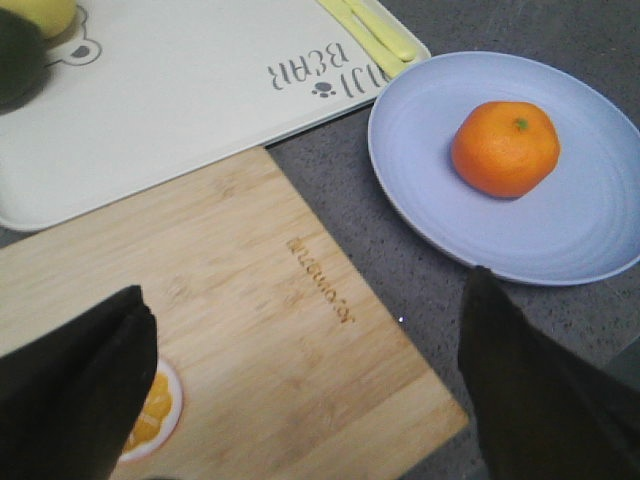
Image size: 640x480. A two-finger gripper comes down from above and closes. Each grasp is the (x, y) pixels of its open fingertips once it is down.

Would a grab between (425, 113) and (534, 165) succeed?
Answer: No

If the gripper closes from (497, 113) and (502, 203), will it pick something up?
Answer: Yes

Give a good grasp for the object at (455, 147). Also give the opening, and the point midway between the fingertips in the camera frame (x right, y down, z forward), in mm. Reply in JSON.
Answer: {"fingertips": [[448, 127], [558, 185]], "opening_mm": 89, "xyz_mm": [134, -46, 366]}

